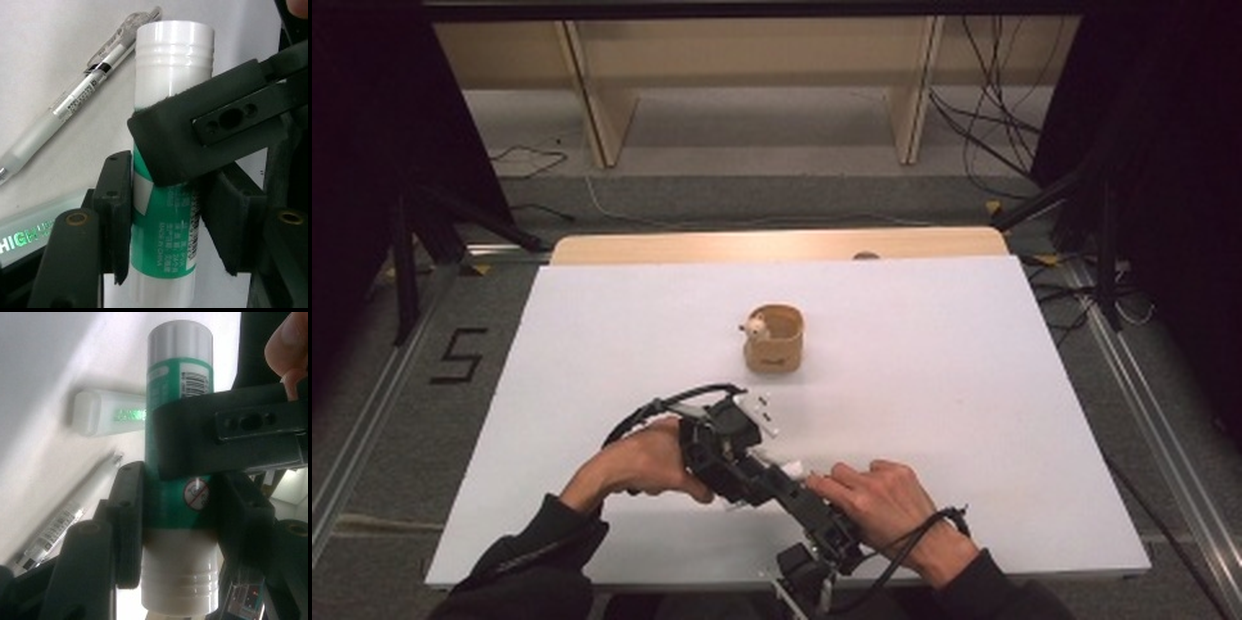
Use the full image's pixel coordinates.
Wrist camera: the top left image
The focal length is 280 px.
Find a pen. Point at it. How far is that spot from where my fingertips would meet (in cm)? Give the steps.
Where the fingertips would meet: at (167, 172), depth ≈ 11.4 cm
Pen: at (69, 103), depth ≈ 15.6 cm
Ahead = object depth − fingertip depth = 15.6 − 11.4 = 4.2 cm
Right of the fingertips ≈ -5.1 cm
Down from the fingertips ≈ -3.6 cm
Straight-line distance = √(ahead² + right² + down²) = √(4.2² + (-5.1)² + (-3.6)²) = 7.5 cm
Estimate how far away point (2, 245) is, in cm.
13.6
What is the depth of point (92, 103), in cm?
16.8
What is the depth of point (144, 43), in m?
0.08
